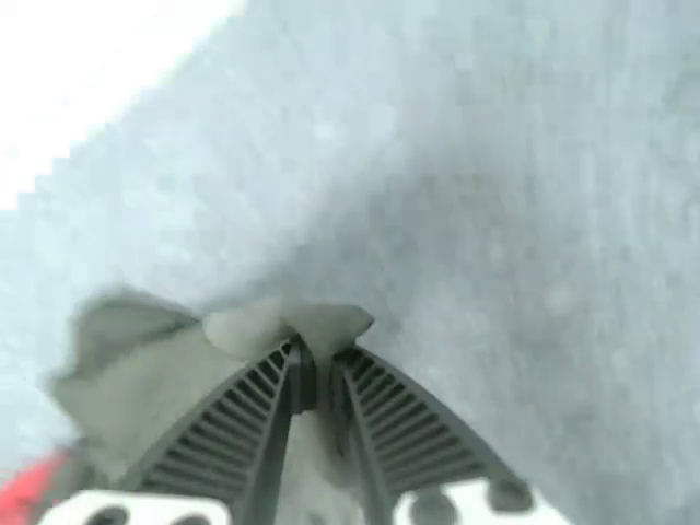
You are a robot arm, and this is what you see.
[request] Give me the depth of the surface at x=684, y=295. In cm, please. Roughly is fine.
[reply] About 27 cm.
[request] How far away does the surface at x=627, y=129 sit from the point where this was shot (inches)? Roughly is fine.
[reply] About 11 in.
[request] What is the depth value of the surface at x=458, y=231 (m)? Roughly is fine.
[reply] About 0.31 m.
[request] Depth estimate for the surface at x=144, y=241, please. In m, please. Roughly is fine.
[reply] About 0.37 m.
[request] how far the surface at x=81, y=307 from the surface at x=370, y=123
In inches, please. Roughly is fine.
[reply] About 10 in.
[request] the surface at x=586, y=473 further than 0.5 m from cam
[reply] No.
